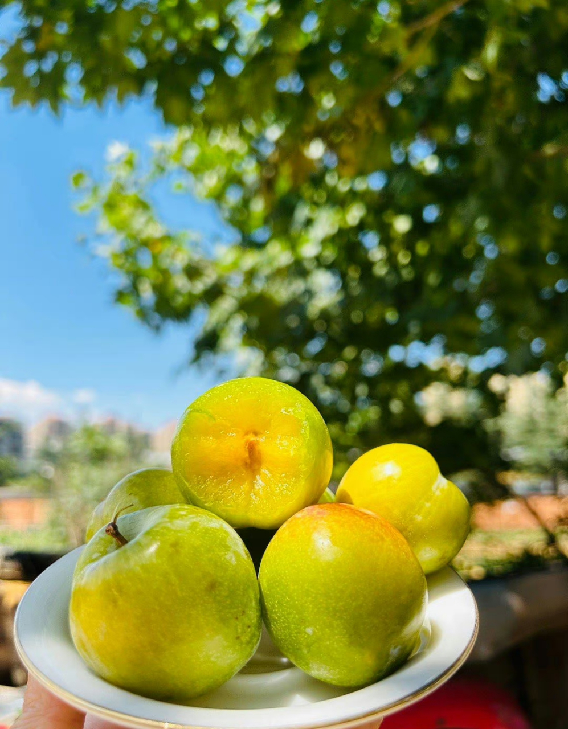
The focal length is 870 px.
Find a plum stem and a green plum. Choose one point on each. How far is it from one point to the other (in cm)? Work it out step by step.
Plum stem: at (115, 529), depth ≈ 25.2 cm
Green plum: at (166, 602), depth ≈ 23.5 cm
Offset in the image plane ≈ 2.3 cm
Depth offset = 25.2 - 23.5 = 1.7 cm
Distance = √(offset in the image plane² + depth offset²) = √(2.3² + 1.7²) = 2.9 cm
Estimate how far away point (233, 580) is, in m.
0.246
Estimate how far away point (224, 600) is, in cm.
24.1
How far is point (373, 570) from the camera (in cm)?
24.7
